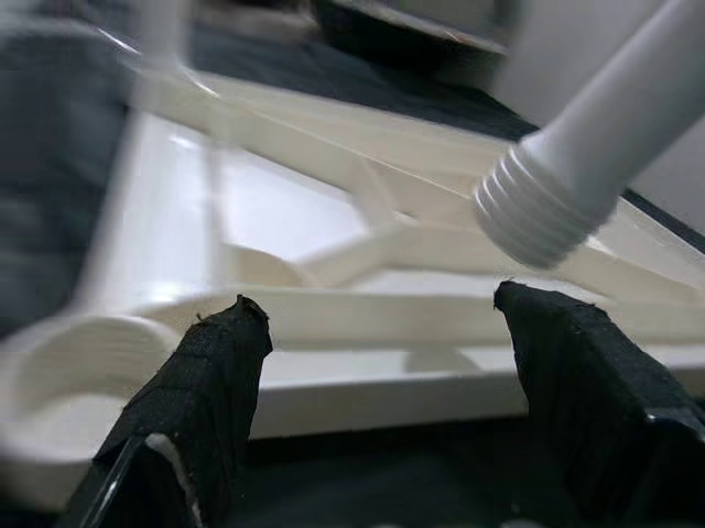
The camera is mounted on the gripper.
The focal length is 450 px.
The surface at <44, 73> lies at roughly 40.0 centimeters from the camera.
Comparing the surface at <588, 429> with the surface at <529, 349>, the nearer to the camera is the surface at <588, 429>.
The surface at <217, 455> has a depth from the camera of 7.2 centimeters.
